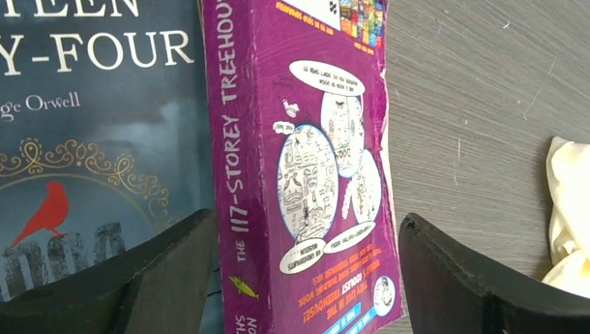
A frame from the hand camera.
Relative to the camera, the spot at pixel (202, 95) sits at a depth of 172 mm.
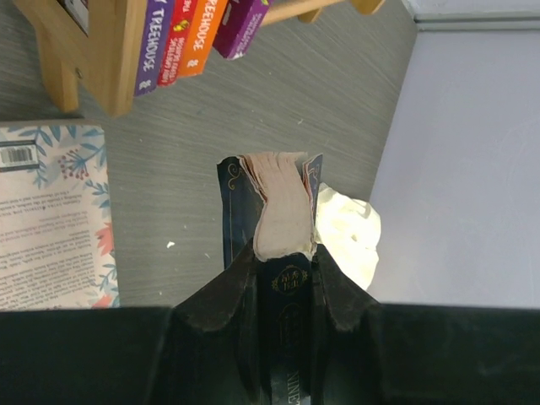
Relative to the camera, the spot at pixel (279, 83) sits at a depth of 515 mm.
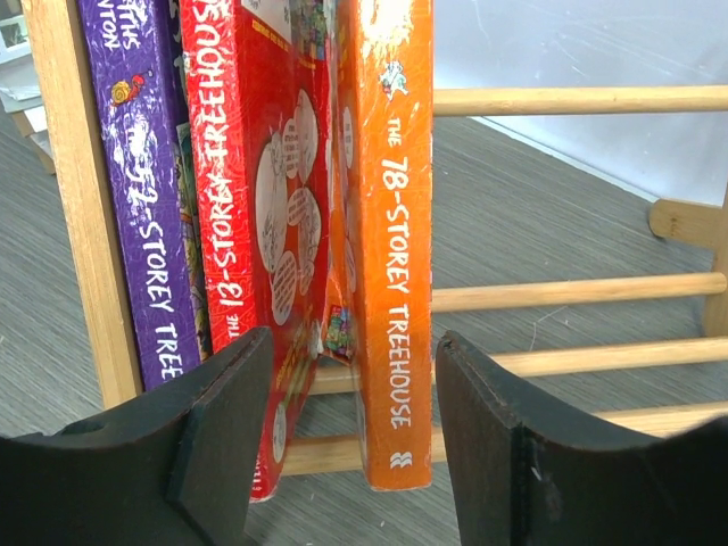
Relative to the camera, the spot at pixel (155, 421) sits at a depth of 77 mm.
